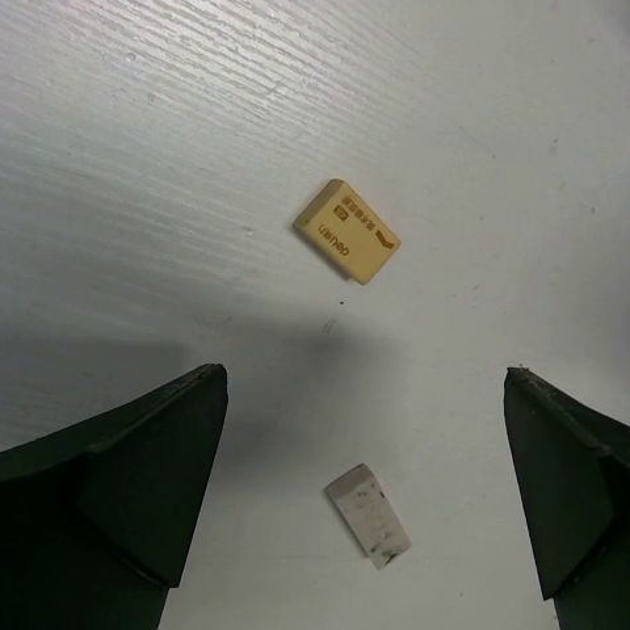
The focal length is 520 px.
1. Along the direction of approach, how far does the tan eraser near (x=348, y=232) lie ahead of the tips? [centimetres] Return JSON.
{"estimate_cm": 5.6}
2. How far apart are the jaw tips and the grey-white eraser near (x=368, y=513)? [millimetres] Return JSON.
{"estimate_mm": 107}
